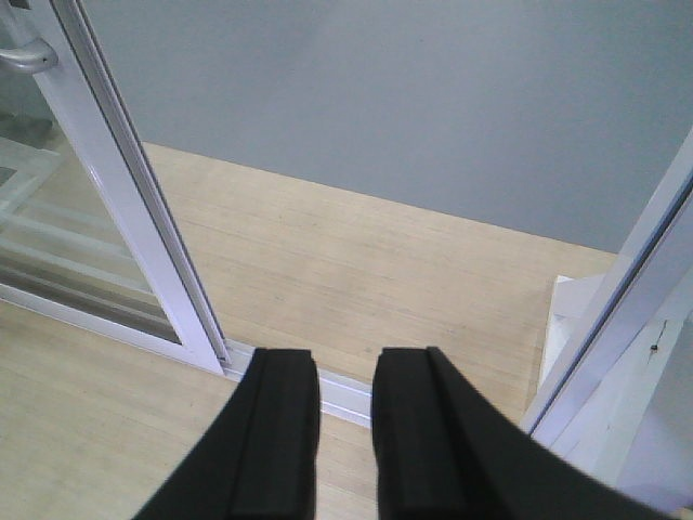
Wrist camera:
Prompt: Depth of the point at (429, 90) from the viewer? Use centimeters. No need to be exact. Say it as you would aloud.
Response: One hundred seventy-six centimetres

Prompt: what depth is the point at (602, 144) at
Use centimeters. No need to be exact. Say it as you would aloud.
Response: One hundred fifty-five centimetres

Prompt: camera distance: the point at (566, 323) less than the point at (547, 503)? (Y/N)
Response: N

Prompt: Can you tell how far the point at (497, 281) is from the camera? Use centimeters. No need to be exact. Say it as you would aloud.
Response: One hundred twenty-four centimetres

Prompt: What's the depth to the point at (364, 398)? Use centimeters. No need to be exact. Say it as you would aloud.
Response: One hundred nine centimetres

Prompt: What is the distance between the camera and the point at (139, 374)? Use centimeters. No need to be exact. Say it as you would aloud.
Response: One hundred eighteen centimetres

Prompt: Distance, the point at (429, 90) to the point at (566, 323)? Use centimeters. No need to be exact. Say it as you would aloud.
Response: Ninety-four centimetres

